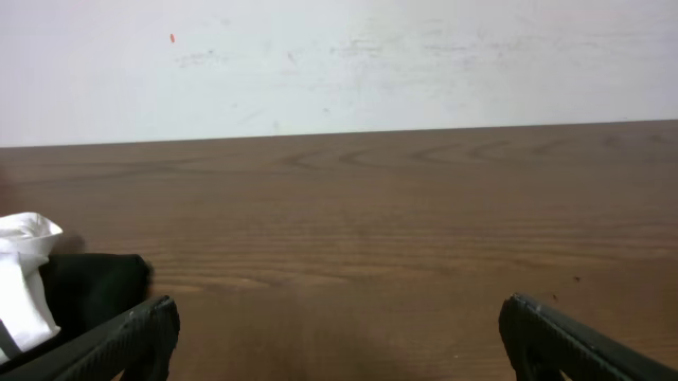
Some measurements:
Operator: Would the gripper have to move left or right to meet the black fabric located at (95, 284)?
Robot: left
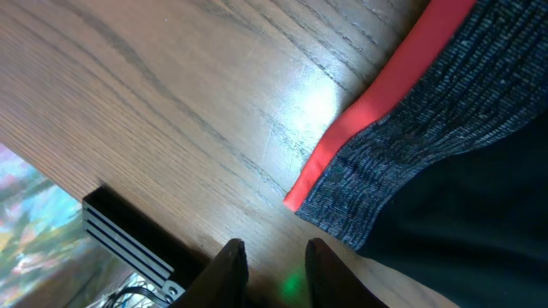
Operator: Would the gripper have to move left or right to meet the black fabric located at (459, 234)?
Robot: right
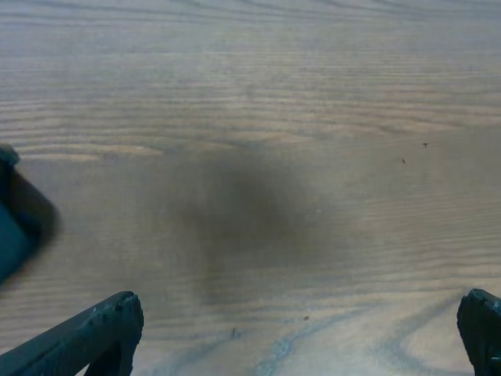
Operator: Would the gripper have to move left or right to meet the black fabric located at (1, 230)?
Robot: left
